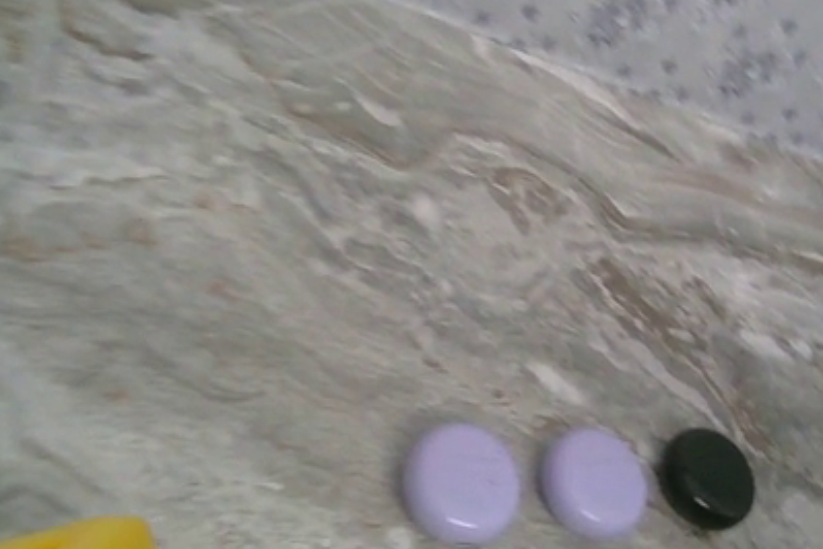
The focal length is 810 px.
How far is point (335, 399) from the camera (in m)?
0.338
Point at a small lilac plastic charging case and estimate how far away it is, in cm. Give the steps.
Position in the image: (593, 479)
Edge pixels: (594, 430), (594, 537)
Span in pixels = 537 − 430 = 107 px
Physical span ≈ 4.6 cm
Distance from the camera = focal length × physical span ÷ span in pixels = 810 × 4.6 ÷ 107 = 34.8 cm
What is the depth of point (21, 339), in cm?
29.5
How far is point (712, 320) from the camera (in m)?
0.475
